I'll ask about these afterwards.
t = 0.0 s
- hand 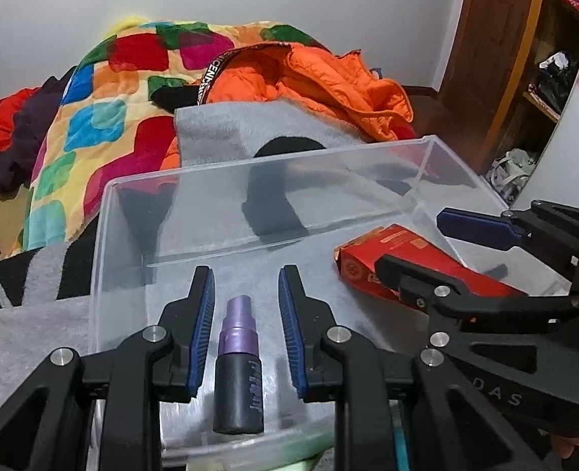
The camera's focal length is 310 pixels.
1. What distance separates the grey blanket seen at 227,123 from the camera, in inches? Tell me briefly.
Around 13.2 in.
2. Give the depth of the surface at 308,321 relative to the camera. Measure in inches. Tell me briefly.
Somewhere near 3.5 in.
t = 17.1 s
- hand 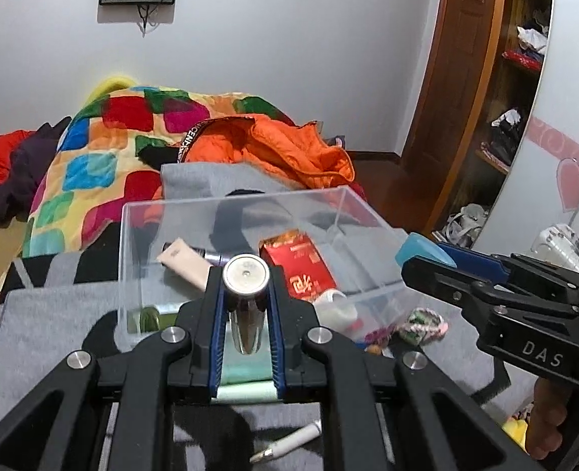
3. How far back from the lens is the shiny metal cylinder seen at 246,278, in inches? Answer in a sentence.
I'd say 4.2 in.
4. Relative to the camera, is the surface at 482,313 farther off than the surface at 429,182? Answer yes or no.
No
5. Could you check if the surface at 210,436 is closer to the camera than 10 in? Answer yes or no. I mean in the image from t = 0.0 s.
Yes
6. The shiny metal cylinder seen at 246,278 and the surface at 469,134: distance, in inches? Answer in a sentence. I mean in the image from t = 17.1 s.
It comes to 59.8 in.
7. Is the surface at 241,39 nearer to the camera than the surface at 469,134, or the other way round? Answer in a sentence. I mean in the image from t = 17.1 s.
Pretty sure it's the surface at 469,134.
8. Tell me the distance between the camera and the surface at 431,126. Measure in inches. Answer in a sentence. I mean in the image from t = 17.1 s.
It's about 84.2 in away.
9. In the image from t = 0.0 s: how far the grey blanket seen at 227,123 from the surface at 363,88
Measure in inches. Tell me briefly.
approx 14.0 in
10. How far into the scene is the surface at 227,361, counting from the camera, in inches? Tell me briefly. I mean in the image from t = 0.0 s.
Close to 6.2 in.
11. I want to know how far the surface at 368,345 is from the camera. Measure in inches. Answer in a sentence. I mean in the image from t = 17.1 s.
I'd estimate 10.9 in.
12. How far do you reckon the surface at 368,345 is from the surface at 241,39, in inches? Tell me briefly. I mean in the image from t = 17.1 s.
Around 69.3 in.
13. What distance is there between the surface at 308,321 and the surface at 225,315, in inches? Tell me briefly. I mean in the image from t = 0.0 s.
Around 5.0 in.
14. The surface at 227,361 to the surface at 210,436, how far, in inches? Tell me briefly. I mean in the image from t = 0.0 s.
Straight line: 2.0 in.
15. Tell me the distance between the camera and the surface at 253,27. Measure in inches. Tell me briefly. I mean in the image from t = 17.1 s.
Approximately 58.3 in.
